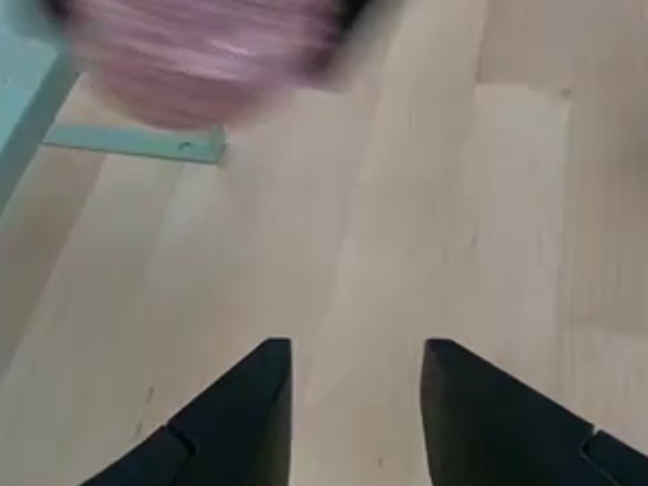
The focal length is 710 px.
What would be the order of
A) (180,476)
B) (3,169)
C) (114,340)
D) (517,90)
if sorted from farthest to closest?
(517,90)
(114,340)
(3,169)
(180,476)

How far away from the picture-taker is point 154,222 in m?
0.36

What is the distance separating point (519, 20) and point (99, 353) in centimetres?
28.2

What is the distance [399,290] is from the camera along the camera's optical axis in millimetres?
317

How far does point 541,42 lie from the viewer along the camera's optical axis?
1.258ft

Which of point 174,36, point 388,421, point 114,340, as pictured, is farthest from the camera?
point 114,340

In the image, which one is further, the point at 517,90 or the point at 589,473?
the point at 517,90

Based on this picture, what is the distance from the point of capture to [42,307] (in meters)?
0.34

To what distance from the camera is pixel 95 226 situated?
1.184 feet

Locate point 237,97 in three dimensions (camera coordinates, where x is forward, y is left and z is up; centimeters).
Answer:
(15.7, 1.9, 3.2)

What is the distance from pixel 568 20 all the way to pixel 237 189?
201 millimetres

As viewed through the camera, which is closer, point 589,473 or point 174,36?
point 589,473

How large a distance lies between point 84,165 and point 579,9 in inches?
11.17

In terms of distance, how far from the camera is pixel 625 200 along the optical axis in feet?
1.06

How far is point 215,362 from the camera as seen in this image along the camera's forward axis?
311 millimetres

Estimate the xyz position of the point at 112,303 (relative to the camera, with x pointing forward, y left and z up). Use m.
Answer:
(0.335, 0.102, -0.029)

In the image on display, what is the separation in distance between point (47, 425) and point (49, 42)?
16.9 cm

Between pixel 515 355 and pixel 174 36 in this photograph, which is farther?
pixel 515 355

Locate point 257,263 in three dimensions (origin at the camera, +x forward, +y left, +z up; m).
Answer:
(0.335, 0.032, -0.010)

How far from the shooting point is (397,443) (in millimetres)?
281

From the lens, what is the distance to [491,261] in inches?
12.51

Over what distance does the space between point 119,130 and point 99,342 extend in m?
0.13
